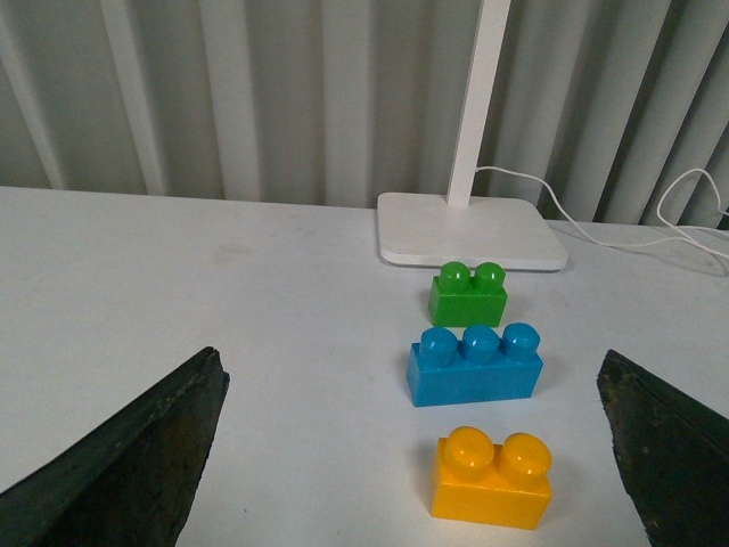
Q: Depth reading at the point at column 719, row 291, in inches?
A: 20.3 inches
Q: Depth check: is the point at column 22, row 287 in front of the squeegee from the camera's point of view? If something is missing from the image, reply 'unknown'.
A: unknown
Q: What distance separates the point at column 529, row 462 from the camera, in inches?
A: 9.8 inches
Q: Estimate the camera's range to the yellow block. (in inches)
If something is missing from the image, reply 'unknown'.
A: 10.1 inches
